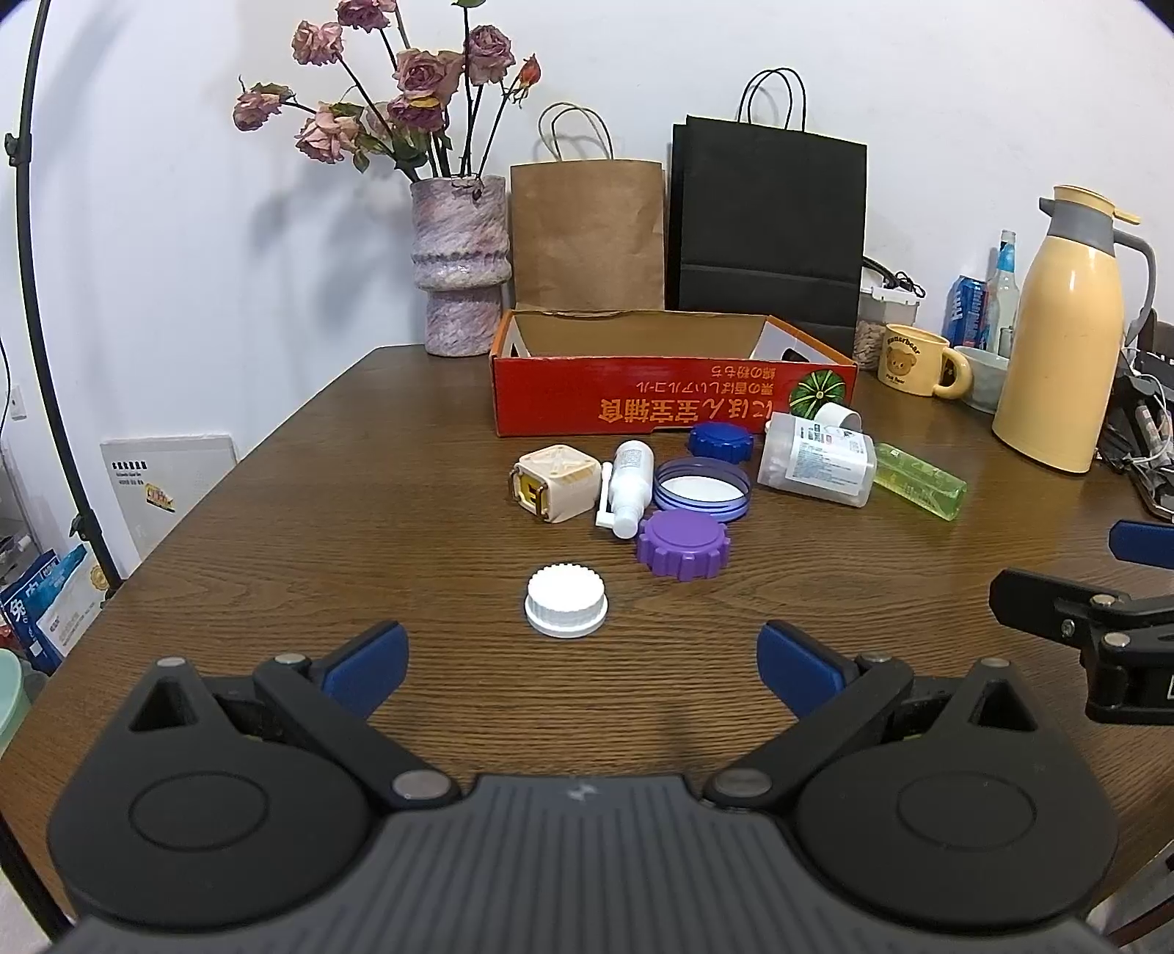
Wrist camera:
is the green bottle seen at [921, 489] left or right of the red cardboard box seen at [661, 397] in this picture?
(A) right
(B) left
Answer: A
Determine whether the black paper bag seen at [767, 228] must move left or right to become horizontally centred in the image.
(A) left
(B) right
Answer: A
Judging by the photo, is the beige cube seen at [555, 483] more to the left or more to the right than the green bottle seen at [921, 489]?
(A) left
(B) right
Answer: A
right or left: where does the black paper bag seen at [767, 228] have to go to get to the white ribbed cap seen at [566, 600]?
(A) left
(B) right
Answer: A
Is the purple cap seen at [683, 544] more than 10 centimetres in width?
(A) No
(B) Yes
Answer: A
